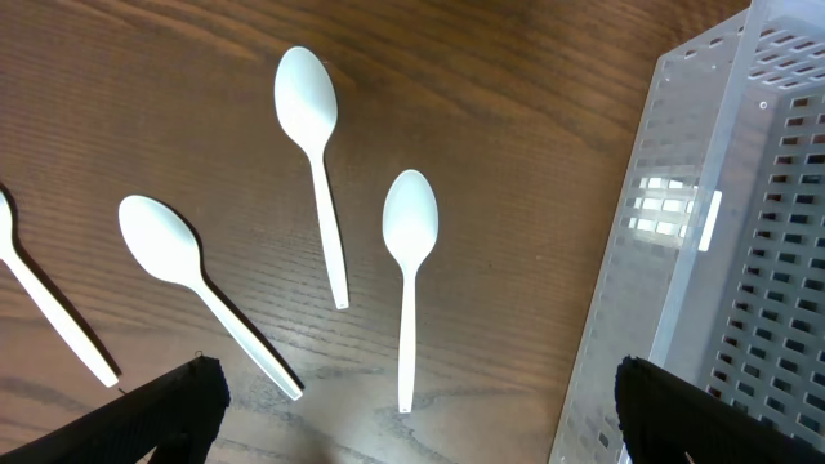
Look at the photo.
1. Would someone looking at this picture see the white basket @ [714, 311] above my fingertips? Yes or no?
Yes.
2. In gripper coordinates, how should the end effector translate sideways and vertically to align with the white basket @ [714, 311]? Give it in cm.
In the tool frame, pointing the fingers straight at the white basket @ [714, 311] calls for a shift of 22.9 centimeters to the right and 12.1 centimeters down.
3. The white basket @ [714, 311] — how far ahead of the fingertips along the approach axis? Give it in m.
I'd say 0.188 meters.
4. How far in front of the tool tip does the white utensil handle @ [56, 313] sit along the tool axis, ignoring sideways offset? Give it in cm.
Close to 14.0 centimeters.
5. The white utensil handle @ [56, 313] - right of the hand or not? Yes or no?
No.
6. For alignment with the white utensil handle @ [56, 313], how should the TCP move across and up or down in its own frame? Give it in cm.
Move 22.5 centimeters to the left and 8.8 centimeters down.
